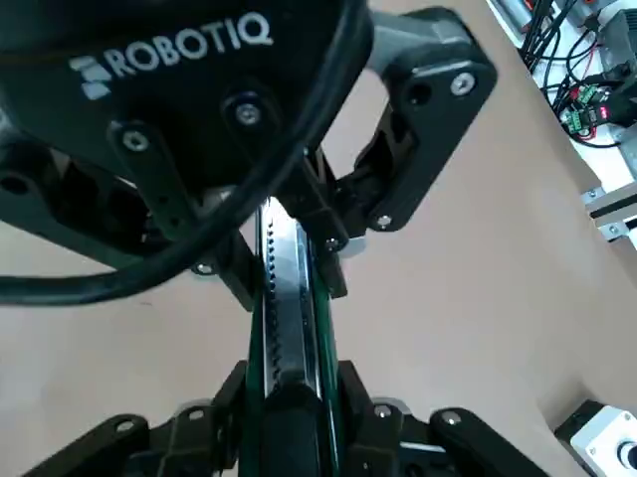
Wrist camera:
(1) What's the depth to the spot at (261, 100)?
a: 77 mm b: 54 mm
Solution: a: 77 mm
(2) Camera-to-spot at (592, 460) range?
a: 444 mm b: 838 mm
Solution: a: 444 mm
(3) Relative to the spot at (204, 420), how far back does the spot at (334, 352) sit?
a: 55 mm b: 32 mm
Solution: b: 32 mm
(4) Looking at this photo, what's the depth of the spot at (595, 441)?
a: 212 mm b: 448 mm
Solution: b: 448 mm
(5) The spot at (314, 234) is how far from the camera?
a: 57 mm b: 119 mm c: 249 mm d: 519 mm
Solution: b: 119 mm
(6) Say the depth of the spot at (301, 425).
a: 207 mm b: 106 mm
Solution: b: 106 mm
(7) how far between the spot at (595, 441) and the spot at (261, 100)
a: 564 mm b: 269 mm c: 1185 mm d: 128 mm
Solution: a: 564 mm
